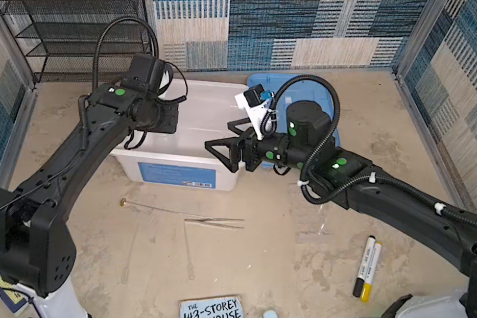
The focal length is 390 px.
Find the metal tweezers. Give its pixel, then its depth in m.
(207, 220), 0.919 m
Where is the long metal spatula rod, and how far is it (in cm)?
(123, 202), 94.8 cm
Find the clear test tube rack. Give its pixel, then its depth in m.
(311, 227), 0.894 m
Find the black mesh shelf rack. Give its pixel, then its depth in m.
(77, 24), 1.123 m
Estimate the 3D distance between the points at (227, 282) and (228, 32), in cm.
69.7
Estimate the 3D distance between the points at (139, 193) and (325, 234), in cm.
45.4
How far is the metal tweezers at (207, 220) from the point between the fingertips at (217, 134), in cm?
25.8
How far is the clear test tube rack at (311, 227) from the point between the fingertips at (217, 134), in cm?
33.7
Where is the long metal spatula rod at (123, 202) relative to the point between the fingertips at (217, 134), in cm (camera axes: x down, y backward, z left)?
17.7, -17.4, 22.2
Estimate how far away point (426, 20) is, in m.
1.114
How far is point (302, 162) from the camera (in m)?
0.660
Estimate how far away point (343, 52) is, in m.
1.242
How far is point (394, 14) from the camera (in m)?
1.137
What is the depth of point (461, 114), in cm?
100.3
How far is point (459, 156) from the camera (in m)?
1.013
